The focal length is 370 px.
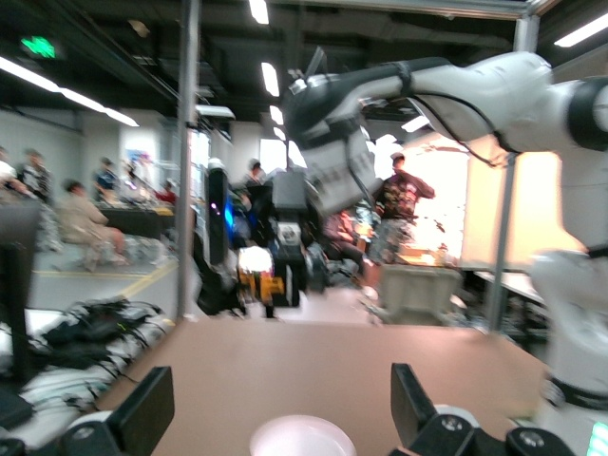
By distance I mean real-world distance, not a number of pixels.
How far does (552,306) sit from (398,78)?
61.1 centimetres

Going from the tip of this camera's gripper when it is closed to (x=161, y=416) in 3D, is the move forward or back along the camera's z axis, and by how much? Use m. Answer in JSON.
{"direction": "back", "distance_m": 0.027}

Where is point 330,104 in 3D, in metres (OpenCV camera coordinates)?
(0.031, -0.169, 0.488)

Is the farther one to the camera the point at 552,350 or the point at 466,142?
the point at 552,350

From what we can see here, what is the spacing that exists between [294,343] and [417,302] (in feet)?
3.935

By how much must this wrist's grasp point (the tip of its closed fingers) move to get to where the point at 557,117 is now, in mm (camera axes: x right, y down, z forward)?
(375, -230, 368)

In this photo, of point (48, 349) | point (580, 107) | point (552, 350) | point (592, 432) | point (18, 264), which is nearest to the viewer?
point (580, 107)

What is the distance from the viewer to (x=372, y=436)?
756mm

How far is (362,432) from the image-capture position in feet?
2.522

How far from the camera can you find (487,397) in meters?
0.937

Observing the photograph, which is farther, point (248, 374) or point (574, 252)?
point (248, 374)

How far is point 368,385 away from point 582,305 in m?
0.525

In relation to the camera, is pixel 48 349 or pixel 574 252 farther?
pixel 48 349

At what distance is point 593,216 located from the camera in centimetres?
59.2

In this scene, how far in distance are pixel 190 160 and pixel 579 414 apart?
4.223 feet

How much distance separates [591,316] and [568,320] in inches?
1.54

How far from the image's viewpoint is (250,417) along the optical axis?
79.8cm

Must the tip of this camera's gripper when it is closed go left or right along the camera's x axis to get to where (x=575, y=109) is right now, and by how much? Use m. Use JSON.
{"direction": "right", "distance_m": 0.388}

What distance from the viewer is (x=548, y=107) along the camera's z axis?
538 millimetres

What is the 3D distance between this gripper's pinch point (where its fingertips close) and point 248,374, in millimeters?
896

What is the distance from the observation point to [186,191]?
1330mm

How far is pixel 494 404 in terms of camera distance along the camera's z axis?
0.908m

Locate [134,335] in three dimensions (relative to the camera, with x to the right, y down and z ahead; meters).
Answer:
(-0.547, 0.328, 1.159)

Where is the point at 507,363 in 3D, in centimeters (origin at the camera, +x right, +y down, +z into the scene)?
(63.8, 41.7, 116.0)

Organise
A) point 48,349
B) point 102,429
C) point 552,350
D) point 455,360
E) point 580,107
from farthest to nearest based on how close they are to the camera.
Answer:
1. point 455,360
2. point 48,349
3. point 552,350
4. point 580,107
5. point 102,429

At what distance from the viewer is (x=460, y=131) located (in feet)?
1.785

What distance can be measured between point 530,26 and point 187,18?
48.98 inches
